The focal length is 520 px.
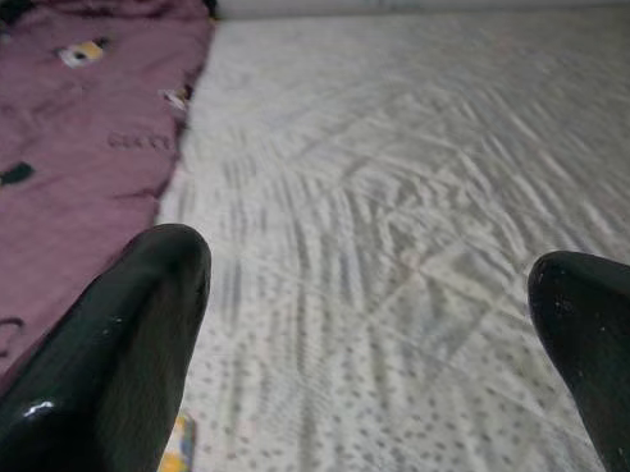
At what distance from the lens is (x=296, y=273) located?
574mm

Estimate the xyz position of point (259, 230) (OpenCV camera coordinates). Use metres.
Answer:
(-0.067, -0.006, 0.635)

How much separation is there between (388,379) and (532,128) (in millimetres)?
542

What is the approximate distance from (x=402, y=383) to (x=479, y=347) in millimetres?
85

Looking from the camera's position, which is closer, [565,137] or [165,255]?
[165,255]

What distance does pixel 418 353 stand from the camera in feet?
1.584

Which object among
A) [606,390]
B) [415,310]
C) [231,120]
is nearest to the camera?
[606,390]

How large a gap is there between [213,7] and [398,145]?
66.9 centimetres

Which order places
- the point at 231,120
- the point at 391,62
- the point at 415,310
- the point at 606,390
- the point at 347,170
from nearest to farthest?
the point at 606,390 < the point at 415,310 < the point at 347,170 < the point at 231,120 < the point at 391,62

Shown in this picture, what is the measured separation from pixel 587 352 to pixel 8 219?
700 mm

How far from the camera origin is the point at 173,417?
0.089 m

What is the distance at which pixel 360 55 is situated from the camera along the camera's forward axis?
1.062 m

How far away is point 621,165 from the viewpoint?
2.384 ft

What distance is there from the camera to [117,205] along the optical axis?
65.7 cm

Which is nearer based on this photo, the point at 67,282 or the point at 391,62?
the point at 67,282

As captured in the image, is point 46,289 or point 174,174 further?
point 174,174

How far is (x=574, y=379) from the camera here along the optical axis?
3.43 inches

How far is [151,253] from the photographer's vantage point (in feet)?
0.279

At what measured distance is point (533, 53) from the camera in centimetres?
107.3

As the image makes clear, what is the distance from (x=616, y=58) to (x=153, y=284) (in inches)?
48.21

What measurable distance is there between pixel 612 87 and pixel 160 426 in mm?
1072

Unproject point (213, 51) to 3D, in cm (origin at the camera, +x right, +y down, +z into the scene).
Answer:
(-21.1, -38.4, 109.0)

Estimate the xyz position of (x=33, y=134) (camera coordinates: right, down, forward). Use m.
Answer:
(-0.417, -0.151, 0.792)
